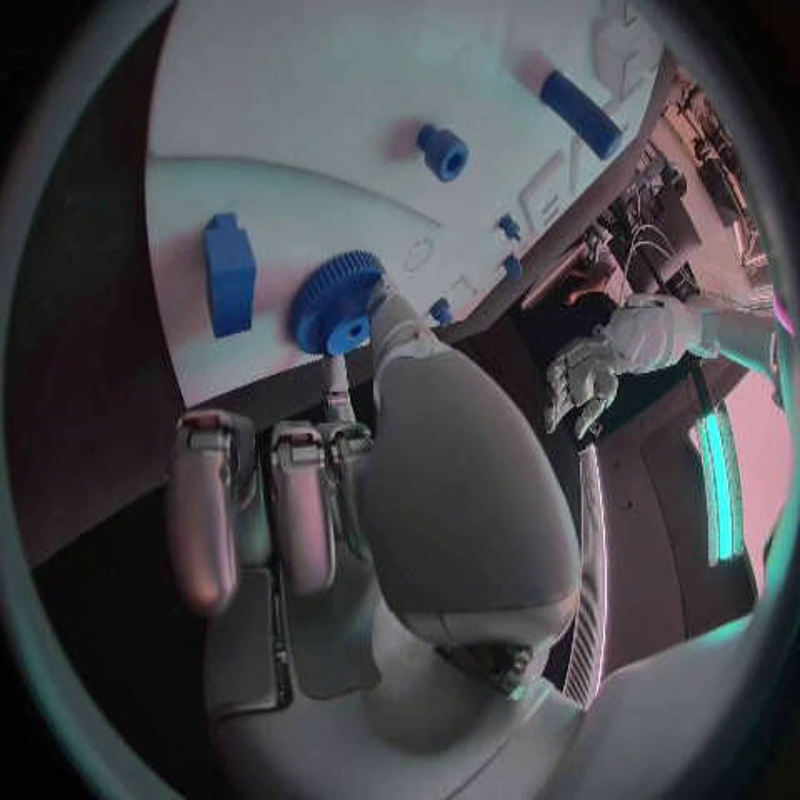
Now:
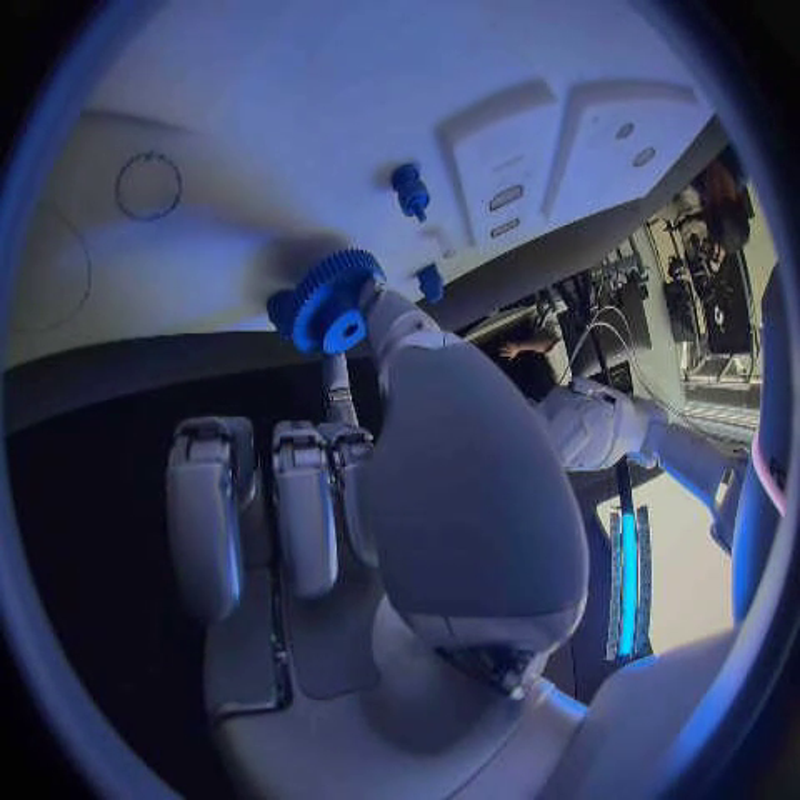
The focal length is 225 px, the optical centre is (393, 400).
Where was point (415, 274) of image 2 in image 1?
[502, 263]
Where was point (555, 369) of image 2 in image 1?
[613, 298]
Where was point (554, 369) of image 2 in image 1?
[612, 298]
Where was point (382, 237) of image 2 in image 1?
[490, 250]
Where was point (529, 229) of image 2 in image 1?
[564, 206]
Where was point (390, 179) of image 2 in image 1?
[498, 222]
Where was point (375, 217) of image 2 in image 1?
[489, 241]
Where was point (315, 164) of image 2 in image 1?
[473, 228]
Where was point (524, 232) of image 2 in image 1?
[562, 209]
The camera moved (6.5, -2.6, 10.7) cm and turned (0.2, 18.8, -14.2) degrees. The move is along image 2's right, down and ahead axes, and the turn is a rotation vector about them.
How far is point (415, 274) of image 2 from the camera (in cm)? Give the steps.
Match in image 1: (502, 263)
Lens distortion: too large to triangulate
Depth ≈ 18.6 cm
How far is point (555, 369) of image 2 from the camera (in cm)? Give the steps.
Match in image 1: (613, 298)
Lens distortion: too large to triangulate
Depth ≈ 148.6 cm
